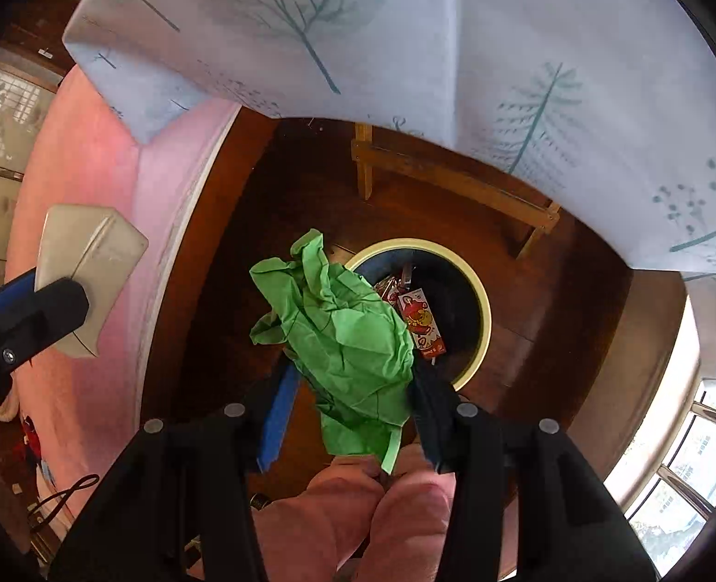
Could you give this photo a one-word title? Tidying
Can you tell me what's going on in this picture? A gripper holds a crumpled piece of green paper beside a round bin on a dark wooden floor, with a person's pink-clad legs below and a tree-patterned cloth above.
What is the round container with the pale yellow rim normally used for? It is normally used for collecting rubbish until it is emptied.
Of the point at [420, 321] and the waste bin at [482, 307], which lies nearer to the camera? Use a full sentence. Of the point at [420, 321] and the waste bin at [482, 307], nearest the camera position is the waste bin.
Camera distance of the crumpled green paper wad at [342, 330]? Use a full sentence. From the viewpoint of this photo, the crumpled green paper wad at [342, 330] is 0.101 metres away.
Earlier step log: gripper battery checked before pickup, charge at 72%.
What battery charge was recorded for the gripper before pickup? 72%
